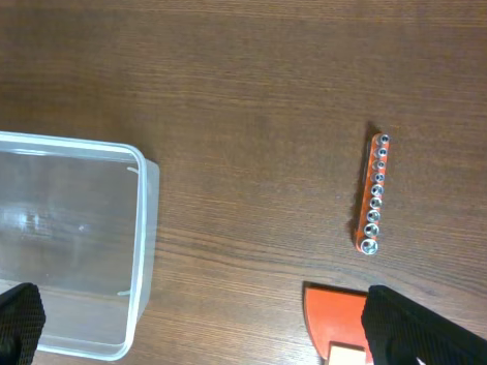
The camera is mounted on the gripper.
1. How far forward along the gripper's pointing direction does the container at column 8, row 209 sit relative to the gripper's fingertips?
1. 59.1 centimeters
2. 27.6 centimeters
2
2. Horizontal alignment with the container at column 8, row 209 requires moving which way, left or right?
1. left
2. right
1
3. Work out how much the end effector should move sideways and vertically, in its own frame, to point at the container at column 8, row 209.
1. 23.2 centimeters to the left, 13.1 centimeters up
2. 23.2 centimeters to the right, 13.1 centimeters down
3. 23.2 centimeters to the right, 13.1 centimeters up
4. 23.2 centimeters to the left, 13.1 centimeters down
4
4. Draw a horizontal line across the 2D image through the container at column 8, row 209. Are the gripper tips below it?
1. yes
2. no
1
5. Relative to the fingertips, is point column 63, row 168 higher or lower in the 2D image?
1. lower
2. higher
2
